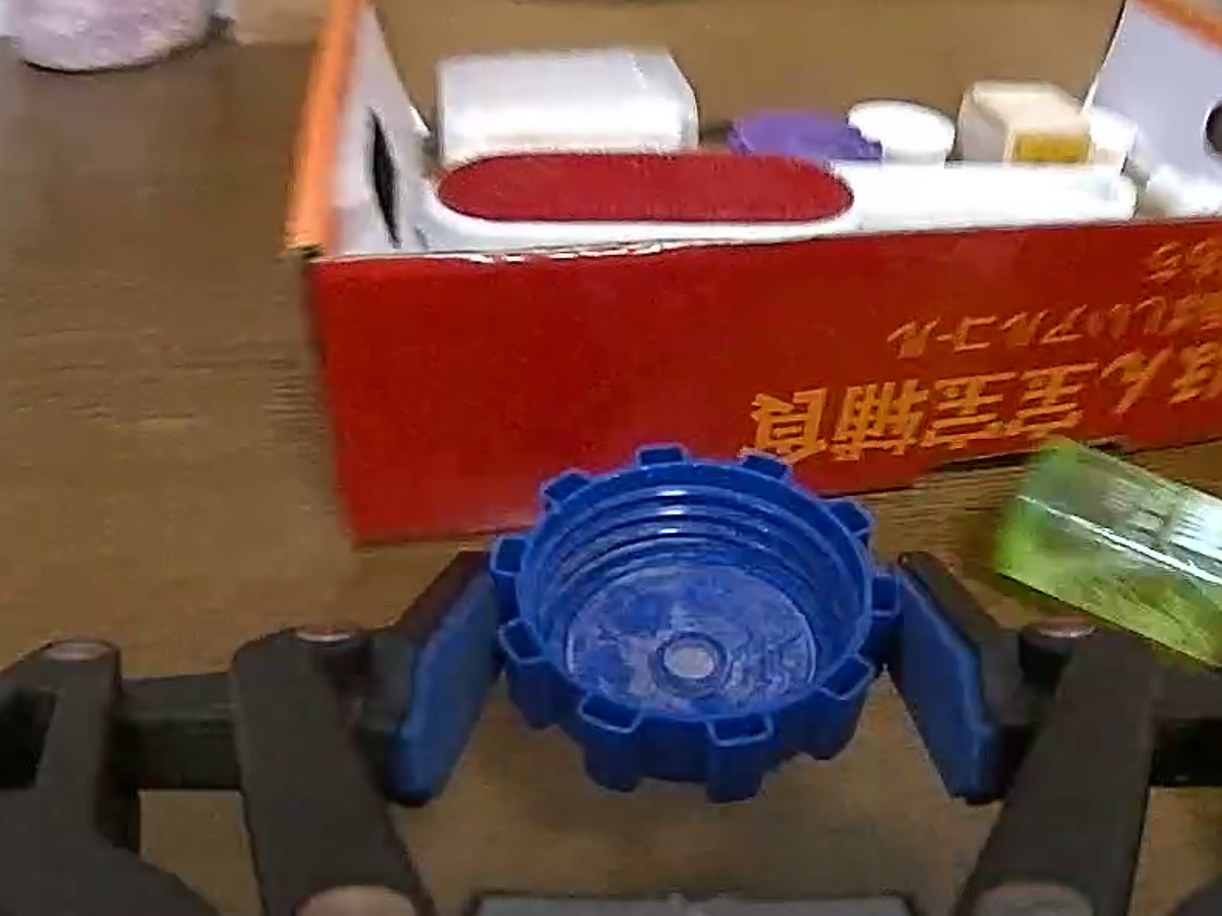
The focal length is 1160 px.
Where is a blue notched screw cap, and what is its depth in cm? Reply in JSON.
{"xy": [692, 627], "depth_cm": 14.6}
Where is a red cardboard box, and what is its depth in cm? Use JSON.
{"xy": [862, 349], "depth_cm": 24.2}
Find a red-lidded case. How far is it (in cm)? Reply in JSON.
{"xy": [646, 190], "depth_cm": 34.4}
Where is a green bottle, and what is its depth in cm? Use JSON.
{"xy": [1187, 550], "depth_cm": 21.2}
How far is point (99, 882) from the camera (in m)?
0.057
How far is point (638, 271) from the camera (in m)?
0.220
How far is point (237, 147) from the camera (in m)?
0.437
